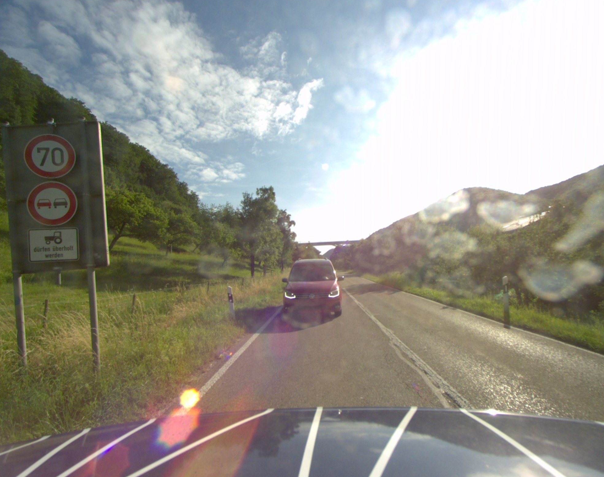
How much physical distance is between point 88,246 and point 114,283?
16.1 metres

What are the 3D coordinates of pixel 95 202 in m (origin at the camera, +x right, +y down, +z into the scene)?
(-2.73, -0.45, 3.96)

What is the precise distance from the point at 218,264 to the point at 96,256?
3053 cm

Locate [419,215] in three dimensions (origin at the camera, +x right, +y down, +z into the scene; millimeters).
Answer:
(10623, -2014, 24795)

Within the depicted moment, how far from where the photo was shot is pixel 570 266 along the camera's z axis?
9.26m

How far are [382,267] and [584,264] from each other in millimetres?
36470

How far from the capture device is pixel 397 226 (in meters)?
23.8

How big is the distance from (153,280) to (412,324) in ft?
58.9

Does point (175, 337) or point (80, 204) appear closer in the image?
point (80, 204)

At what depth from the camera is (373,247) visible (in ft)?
141

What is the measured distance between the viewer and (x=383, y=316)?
8326 millimetres

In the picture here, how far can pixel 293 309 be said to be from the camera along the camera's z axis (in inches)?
301

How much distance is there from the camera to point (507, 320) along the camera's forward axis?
659 cm

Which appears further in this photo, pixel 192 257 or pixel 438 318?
pixel 192 257

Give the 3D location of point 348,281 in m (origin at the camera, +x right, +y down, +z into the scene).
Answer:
(4.47, 4.06, 25.78)

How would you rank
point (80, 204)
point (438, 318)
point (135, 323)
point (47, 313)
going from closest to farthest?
1. point (80, 204)
2. point (438, 318)
3. point (135, 323)
4. point (47, 313)

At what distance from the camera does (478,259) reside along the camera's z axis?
13172 mm

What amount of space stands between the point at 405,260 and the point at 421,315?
48.6 feet

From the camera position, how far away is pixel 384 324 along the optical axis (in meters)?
7.24

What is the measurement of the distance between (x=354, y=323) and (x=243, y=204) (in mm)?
20545

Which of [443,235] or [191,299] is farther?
[443,235]

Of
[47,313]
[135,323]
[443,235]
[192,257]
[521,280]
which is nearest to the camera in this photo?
[135,323]

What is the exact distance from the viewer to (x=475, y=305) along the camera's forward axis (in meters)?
8.47
